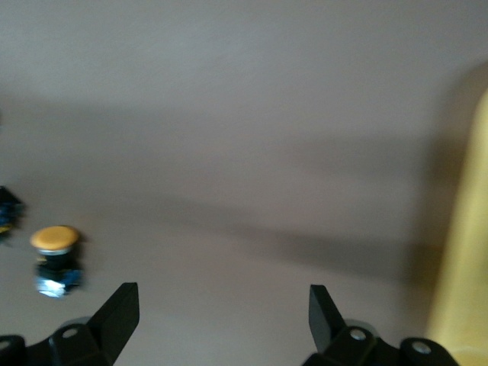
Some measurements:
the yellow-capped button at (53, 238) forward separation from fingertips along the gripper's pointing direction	16 centimeters
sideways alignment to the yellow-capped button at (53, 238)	Left: 20 centimeters
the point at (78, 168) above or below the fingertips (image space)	Above
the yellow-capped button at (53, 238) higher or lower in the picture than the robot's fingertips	Higher
